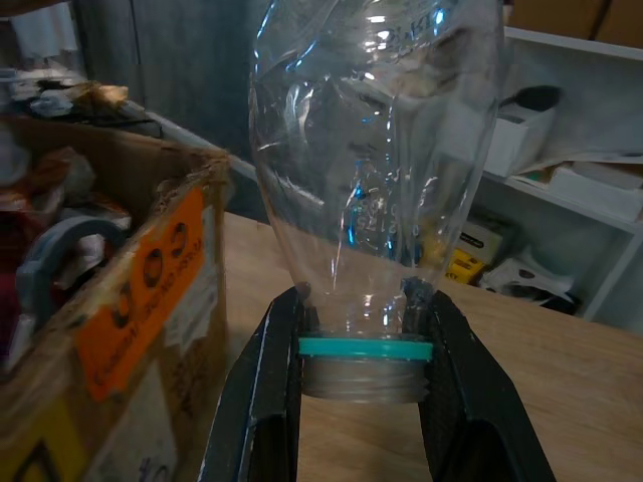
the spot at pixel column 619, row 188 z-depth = 98.6 centimetres
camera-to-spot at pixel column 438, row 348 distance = 8.0 centimetres
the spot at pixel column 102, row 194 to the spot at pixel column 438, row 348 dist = 27.8 centimetres
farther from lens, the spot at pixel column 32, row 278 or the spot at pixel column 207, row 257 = The spot at pixel column 207, row 257
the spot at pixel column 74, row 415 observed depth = 14.0 centimetres
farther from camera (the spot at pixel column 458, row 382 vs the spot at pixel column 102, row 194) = The spot at pixel column 102, row 194
